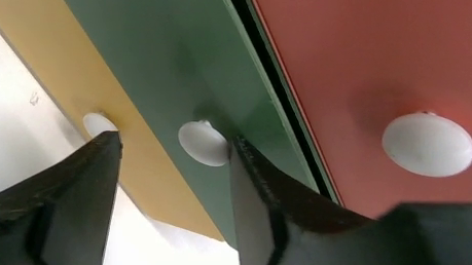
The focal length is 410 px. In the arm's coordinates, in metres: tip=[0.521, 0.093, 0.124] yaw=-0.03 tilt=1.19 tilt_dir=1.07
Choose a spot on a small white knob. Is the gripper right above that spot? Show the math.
Small white knob: pixel (429, 145)
Spot straight below the gripper: (28, 141)
Error right in the image ≈ 0.007 m
Error up in the image ≈ 0.001 m
Image right, in the arm's axes = (cos(yaw), sin(yaw)) = (cos(-0.03), sin(-0.03)) = (1.000, -0.030)
Image up, in the arm's axes = (-sin(yaw), cos(yaw)) = (0.030, 1.000)
Move = error right × image right + error up × image up = 0.007 × (1.000, -0.030) + 0.001 × (0.030, 1.000) = (0.007, 0.001) m
Goal = tip + move = (0.521, 0.093) + (0.007, 0.001) = (0.528, 0.094) m
Length of the move = √(0.007² + 0.001²) = 0.007 m
Lined up (within 0.02 m)? 0.007 < 0.02, so yes
